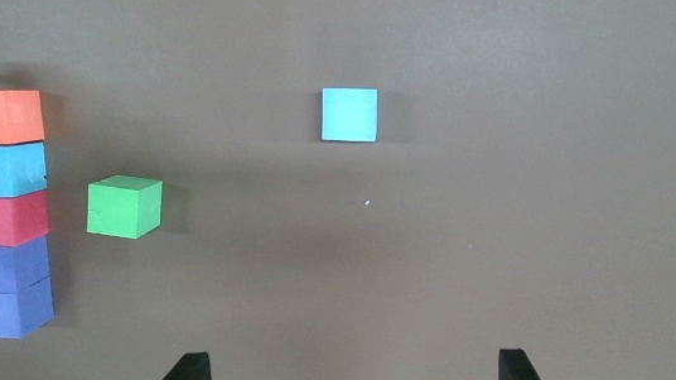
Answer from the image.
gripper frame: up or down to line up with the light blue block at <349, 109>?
up
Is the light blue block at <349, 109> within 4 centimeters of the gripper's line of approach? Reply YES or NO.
NO
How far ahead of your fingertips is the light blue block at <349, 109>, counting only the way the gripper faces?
40.1 centimeters
